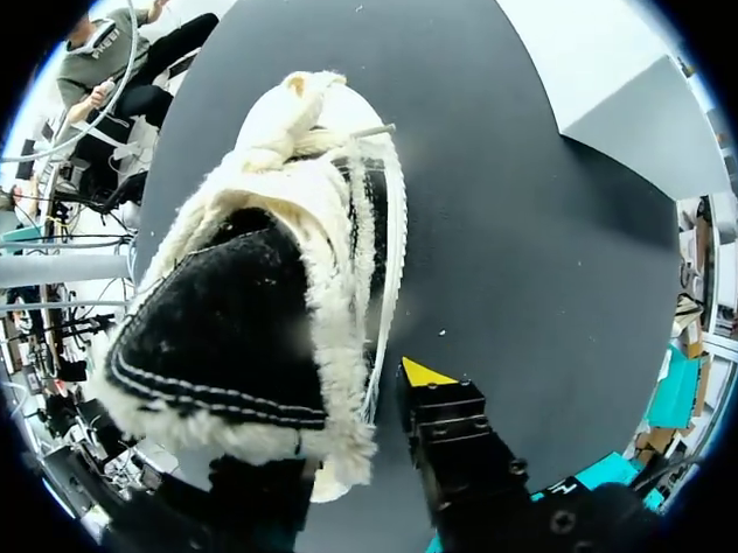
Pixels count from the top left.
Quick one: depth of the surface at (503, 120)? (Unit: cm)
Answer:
Roughly 13.6 cm.
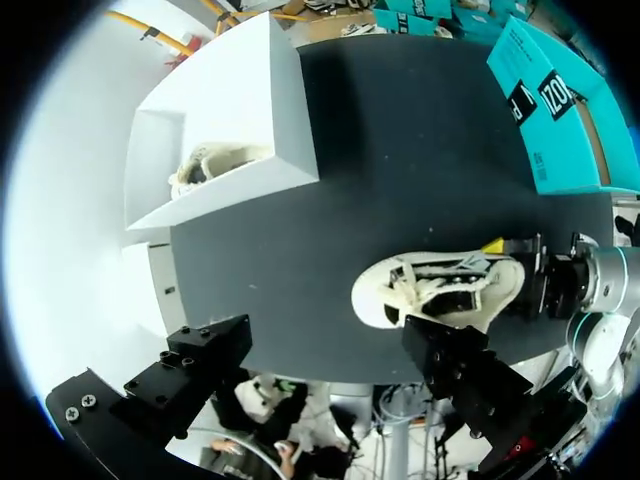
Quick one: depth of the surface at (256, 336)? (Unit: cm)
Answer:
Roughly 38.5 cm.
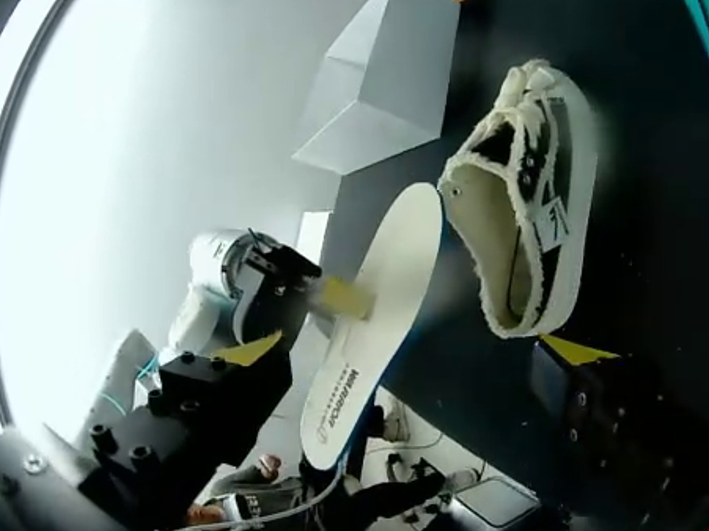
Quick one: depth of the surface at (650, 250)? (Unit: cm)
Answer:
Roughly 17.2 cm.
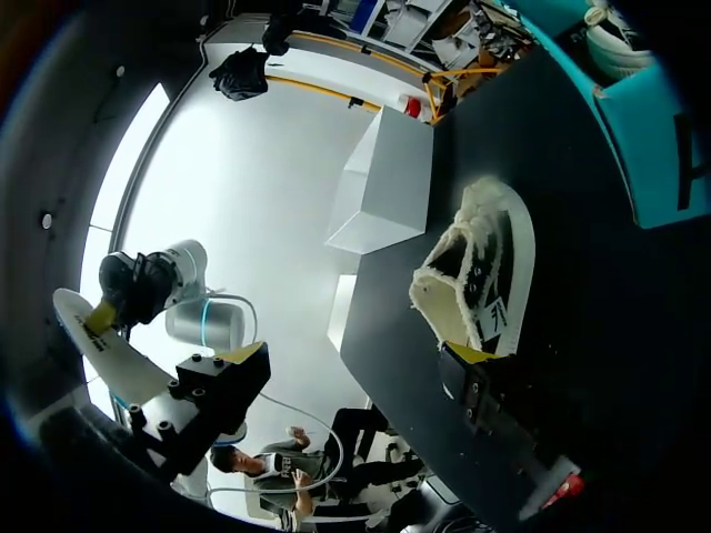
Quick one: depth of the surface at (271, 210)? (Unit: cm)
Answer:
Roughly 156.1 cm.
